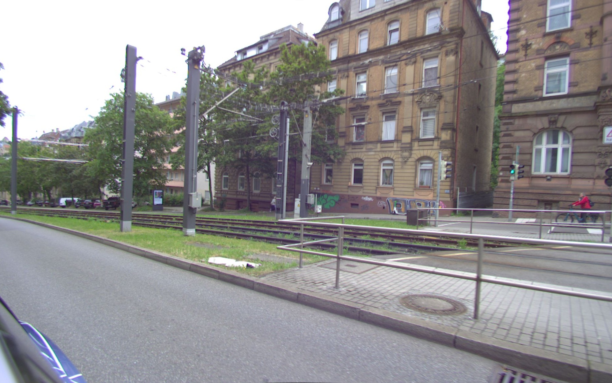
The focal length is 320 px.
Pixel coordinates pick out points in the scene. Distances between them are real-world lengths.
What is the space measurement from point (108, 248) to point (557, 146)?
2297 centimetres

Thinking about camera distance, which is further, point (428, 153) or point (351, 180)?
point (351, 180)

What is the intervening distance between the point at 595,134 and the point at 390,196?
12.2 metres

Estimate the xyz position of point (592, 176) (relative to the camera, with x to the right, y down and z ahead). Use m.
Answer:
(15.80, -0.74, 17.27)

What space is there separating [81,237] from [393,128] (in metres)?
21.2

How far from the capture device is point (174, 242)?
10.1 metres

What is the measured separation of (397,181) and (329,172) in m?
7.76

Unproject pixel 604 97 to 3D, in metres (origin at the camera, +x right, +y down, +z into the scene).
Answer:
(15.49, -4.60, 16.24)

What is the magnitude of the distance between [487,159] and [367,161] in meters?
14.1

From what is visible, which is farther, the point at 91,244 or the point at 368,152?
the point at 368,152

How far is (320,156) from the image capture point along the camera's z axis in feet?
81.9

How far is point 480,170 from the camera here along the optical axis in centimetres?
2924

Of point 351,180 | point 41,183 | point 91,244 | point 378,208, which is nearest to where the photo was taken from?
point 91,244

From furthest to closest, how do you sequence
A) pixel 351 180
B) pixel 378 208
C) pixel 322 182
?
pixel 322 182
pixel 351 180
pixel 378 208

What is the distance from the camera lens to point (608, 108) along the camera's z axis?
53.0 ft

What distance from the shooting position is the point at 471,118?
85.1 ft

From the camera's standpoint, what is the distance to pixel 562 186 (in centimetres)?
1830

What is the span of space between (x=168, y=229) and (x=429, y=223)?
12.1m

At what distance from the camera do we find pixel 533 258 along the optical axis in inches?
273

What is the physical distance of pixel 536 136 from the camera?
1920cm

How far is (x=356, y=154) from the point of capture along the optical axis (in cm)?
2661

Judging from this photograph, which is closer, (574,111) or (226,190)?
(574,111)

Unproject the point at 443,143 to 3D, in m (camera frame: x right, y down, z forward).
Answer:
(9.84, -3.17, 22.02)
